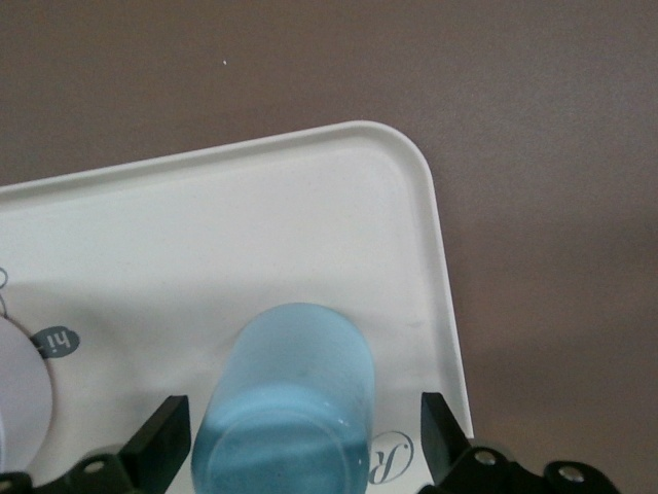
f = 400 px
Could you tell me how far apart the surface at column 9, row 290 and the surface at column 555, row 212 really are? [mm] 276mm.
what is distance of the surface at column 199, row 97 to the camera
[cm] 19.4cm.
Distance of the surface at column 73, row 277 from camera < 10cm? No.
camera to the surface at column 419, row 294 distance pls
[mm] 199mm.
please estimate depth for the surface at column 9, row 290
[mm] 196mm.
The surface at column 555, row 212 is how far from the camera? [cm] 20.0cm.
